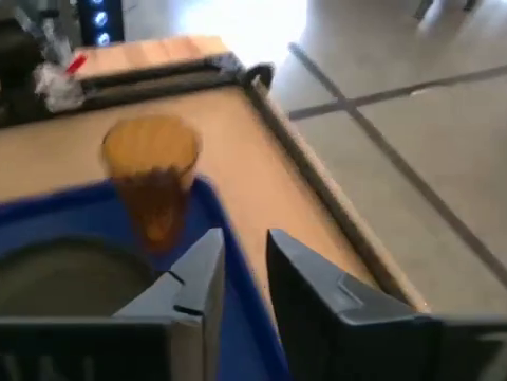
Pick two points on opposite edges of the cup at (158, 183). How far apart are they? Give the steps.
Physical size ≈ 7.9 cm
Opposite edges: (113, 183), (190, 183)
Apparent size = 190 - 113 = 77 px
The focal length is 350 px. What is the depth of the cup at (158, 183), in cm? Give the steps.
Distance = focal length * physical size / apparent size = 350 * 7.9 / 77 = 35.9 cm
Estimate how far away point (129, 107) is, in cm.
63.7
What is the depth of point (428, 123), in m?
2.19
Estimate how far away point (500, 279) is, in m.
1.52
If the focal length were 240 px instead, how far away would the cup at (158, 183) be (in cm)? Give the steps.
Distance = focal length * physical size / apparent size = 240 * 7.9 / 77 = 24.6 cm
